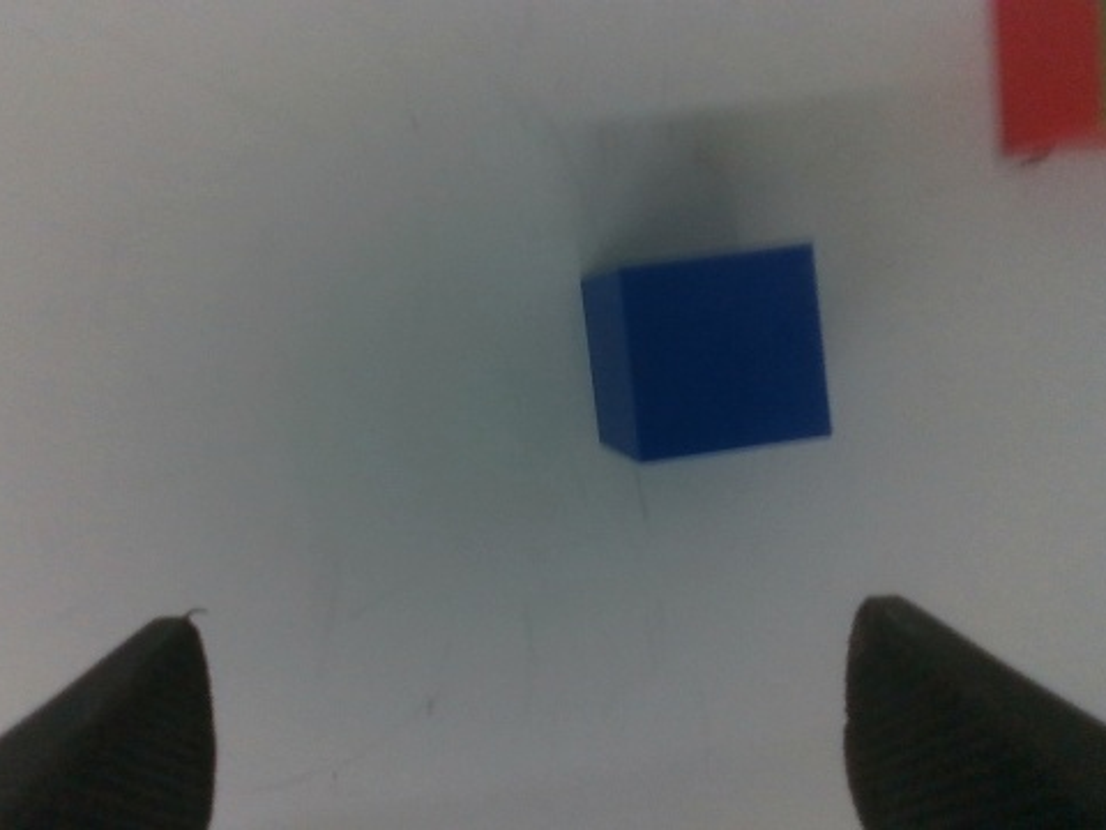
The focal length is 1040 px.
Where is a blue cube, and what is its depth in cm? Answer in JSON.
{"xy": [703, 323], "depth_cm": 25.8}
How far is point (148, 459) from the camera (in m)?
0.294
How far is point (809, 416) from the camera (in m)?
0.261
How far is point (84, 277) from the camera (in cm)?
28.8
